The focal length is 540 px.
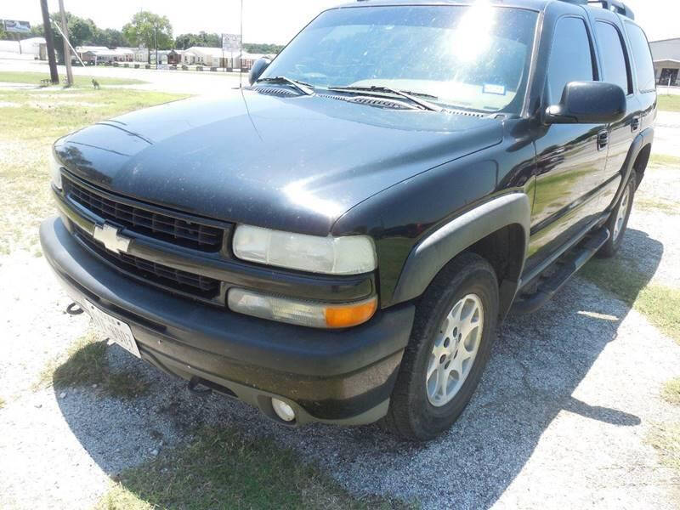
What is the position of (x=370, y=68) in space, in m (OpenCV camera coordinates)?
(0.16, -1.02, 2.93)

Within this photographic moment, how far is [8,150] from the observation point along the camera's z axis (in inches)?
303

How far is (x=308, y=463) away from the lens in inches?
89.3

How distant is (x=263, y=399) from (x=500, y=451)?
1186 millimetres

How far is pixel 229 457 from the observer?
2.25 metres

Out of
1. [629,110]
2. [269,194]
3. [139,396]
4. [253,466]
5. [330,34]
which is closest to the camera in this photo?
[269,194]

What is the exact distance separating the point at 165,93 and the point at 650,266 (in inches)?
721

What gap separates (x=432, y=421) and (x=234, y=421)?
2.99 feet

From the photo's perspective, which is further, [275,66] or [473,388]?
[275,66]

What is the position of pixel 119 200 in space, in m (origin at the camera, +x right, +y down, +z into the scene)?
(-0.84, -0.21, 2.04)

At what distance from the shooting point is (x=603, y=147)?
11.5ft

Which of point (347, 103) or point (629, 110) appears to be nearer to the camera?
point (347, 103)

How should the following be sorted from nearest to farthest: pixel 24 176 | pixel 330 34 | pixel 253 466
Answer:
pixel 253 466 < pixel 330 34 < pixel 24 176

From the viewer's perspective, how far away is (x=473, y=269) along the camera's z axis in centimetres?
223

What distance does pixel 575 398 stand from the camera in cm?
283

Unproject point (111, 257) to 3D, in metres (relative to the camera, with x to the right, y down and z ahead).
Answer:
(-0.95, 0.01, 2.22)

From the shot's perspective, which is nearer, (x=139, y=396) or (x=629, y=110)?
(x=139, y=396)

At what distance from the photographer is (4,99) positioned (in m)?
14.9

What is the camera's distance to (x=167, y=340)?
1899mm

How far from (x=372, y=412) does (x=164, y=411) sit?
1138mm

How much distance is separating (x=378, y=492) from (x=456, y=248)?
103cm

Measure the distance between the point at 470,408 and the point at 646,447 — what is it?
81 centimetres

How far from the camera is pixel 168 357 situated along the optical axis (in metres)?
1.96
